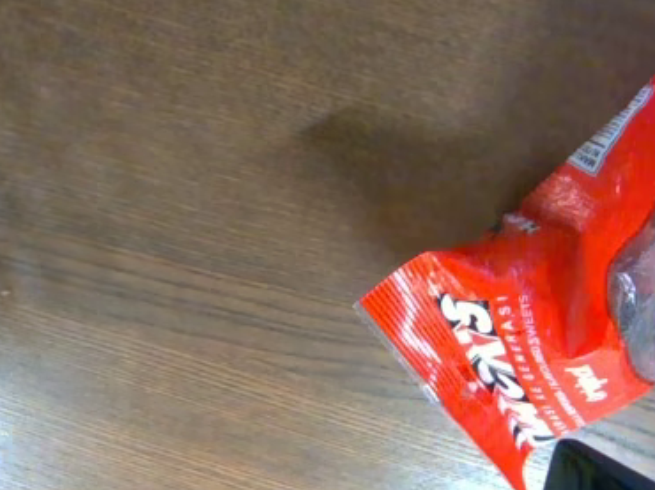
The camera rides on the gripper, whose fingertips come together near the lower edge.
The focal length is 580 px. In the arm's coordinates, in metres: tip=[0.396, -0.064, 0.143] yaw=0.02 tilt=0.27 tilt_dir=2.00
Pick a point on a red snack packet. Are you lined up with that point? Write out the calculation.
Red snack packet: at (540, 319)
Spot straight below the gripper: (306, 280)
Error right in the picture ≈ 0.076 m
Error up in the picture ≈ 0.002 m
Picture right, in the arm's axes = (cos(yaw), sin(yaw)) = (cos(0.02), sin(0.02)) = (1.000, 0.020)
Picture up, in the arm's axes = (-sin(yaw), cos(yaw)) = (-0.020, 1.000)
Move = error right × picture right + error up × picture up = 0.076 × (1.000, 0.020) + 0.002 × (-0.020, 1.000) = (0.076, 0.004) m
Target = tip + move = (0.396, -0.064) + (0.076, 0.004) = (0.472, -0.060) m
Distance to move = √(0.076² + 0.004²) = 0.076 m
Lined up (within 0.02 m)? 0.076 ≥ 0.02, so no
